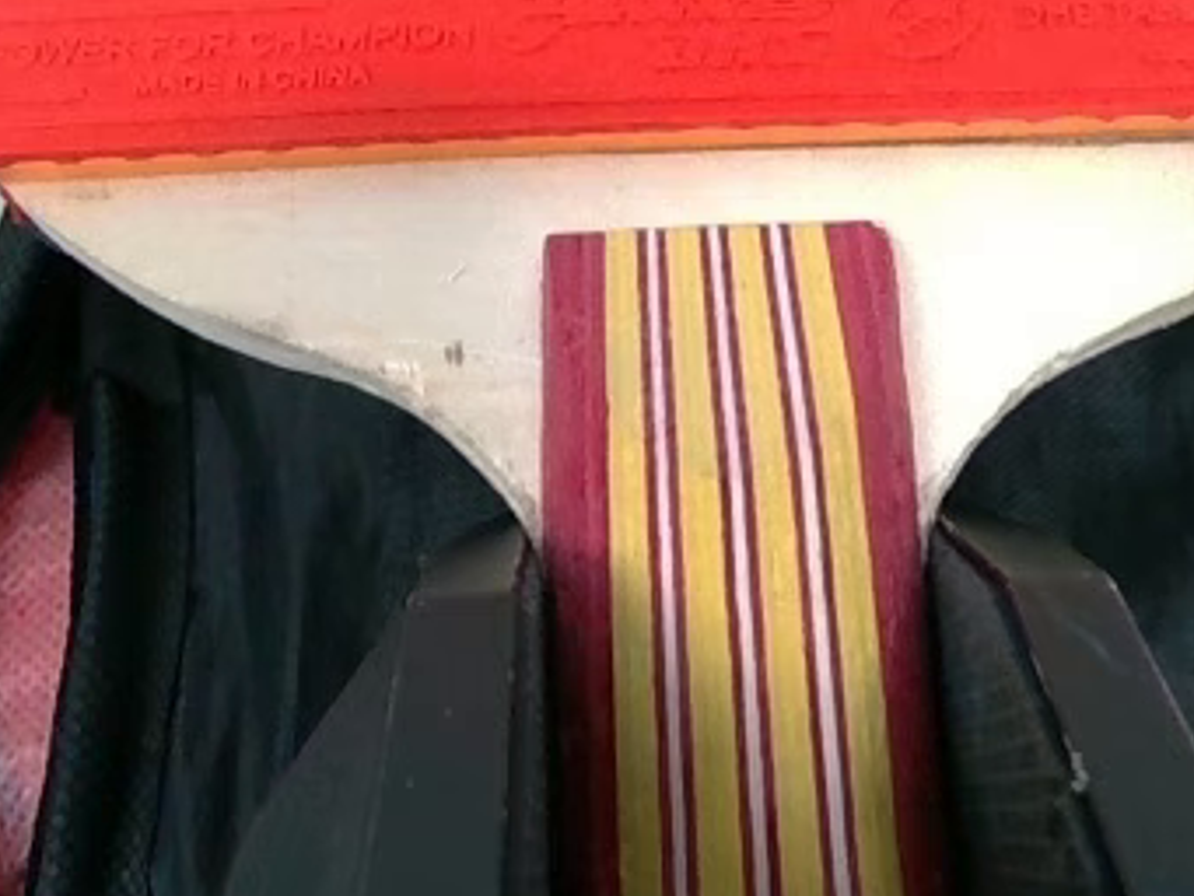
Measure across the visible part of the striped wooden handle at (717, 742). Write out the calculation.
Physical span: about 2.2 cm
Endpoints: (565, 747), (932, 736)
Apparent span = sqrt((932 - 565)^2 + (747 - 736)^2) = 367 px
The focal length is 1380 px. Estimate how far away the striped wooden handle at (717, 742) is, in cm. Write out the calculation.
Distance = focal length * physical span / apparent span = 1380 * 2.2 / 367 = 8.3 cm
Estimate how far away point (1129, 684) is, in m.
0.07
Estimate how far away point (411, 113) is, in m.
0.10
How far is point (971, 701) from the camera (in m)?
0.08
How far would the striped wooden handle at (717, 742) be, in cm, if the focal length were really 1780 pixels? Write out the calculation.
Distance = focal length * physical span / apparent span = 1780 * 2.2 / 367 = 10.7 cm
